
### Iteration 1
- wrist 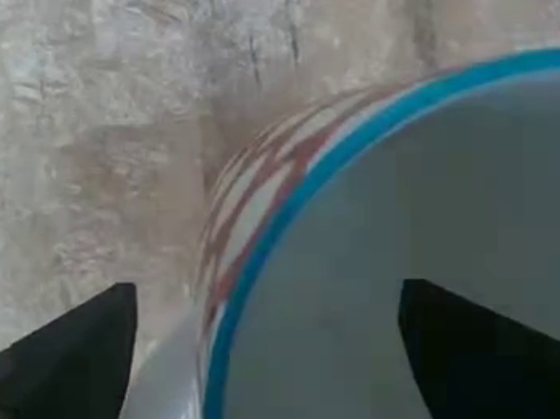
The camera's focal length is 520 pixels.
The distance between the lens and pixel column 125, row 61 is 6 inches.

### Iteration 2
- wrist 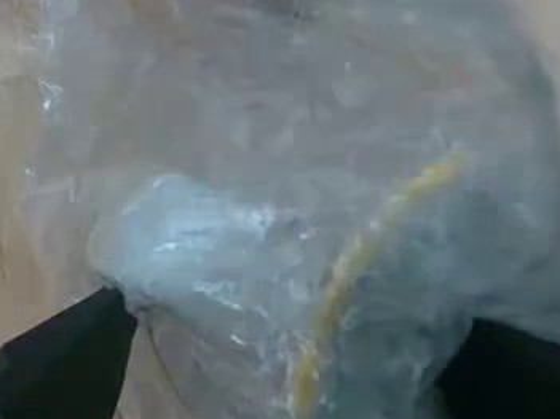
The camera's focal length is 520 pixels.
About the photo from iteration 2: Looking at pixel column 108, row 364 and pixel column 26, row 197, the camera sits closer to pixel column 108, row 364.
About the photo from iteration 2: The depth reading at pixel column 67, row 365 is 3 inches.
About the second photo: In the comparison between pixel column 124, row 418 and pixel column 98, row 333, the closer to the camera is pixel column 98, row 333.
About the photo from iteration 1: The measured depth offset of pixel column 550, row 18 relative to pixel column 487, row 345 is 4 inches.
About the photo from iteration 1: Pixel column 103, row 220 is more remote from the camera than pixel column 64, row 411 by 3 inches.
